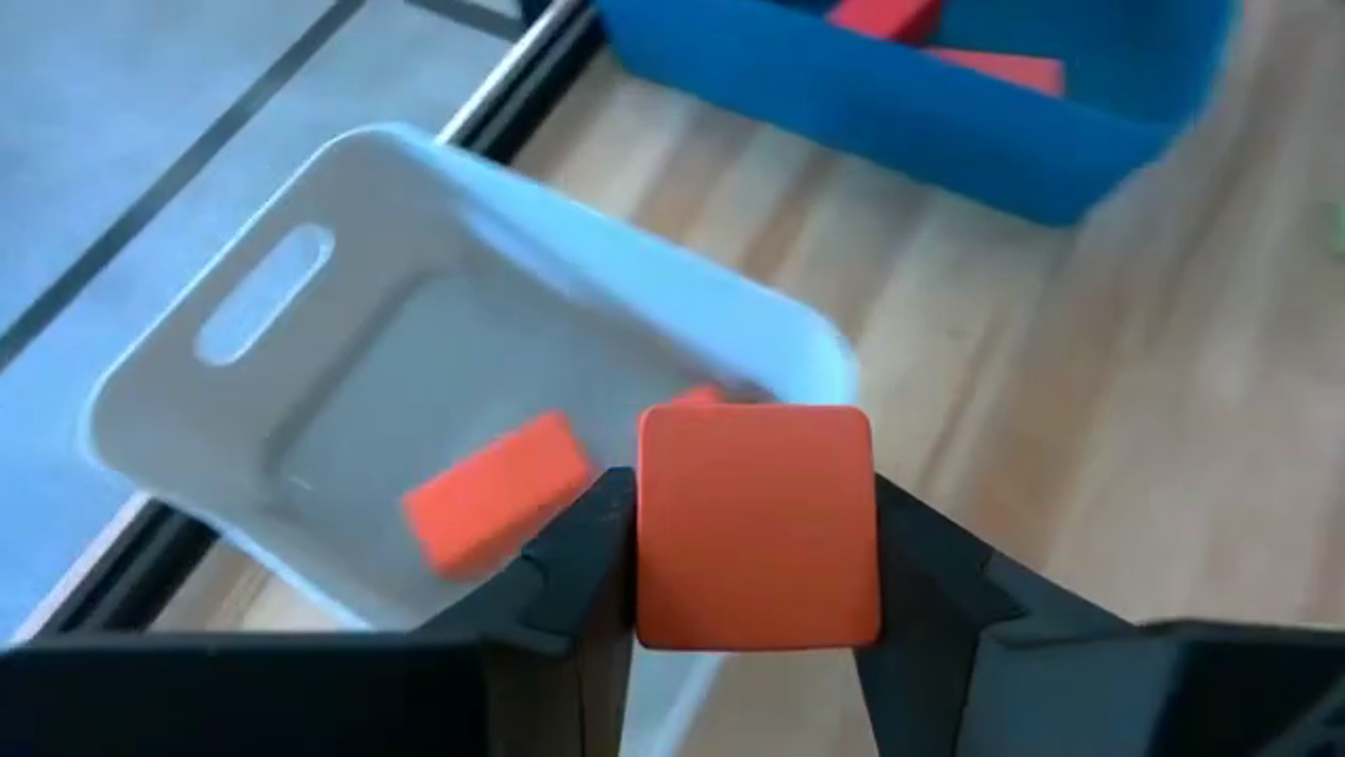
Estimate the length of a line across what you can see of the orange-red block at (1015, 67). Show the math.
Physical size ≈ 5.6 cm
Edges: (938, 48), (1065, 80)
Apparent size = √((1065 − 938)² + (80 − 48)²) = 131 px
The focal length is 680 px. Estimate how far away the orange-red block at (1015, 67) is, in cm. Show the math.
Depth = focal length × physical size / apparent size = 680 × 5.6 / 131 = 29.1 cm
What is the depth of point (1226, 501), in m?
0.237
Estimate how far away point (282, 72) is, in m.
1.620
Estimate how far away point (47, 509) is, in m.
1.196
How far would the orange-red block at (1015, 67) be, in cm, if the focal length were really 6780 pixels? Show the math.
Depth = focal length × physical size / apparent size = 6780 × 5.6 / 131 = 289.8 cm
